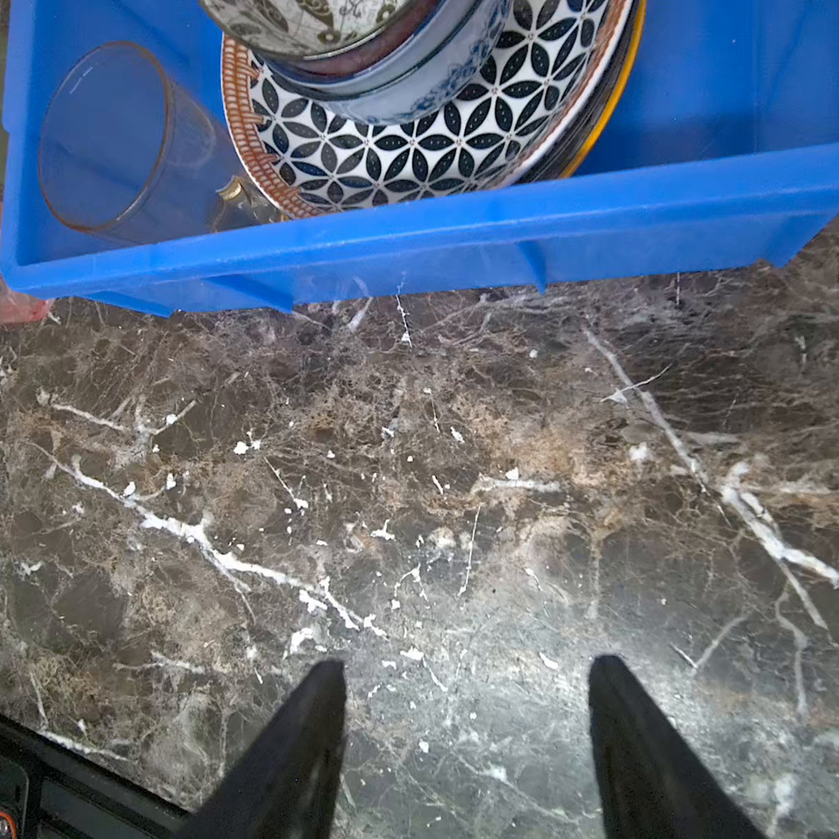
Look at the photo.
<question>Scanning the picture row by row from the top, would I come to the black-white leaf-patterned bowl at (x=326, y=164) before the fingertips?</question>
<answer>Yes.</answer>
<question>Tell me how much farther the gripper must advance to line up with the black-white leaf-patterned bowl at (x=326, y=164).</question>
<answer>209 millimetres.</answer>
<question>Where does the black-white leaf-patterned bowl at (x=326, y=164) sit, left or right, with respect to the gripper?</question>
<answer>Left, that's it.</answer>
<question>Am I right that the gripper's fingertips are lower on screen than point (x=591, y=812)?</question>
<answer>No.</answer>
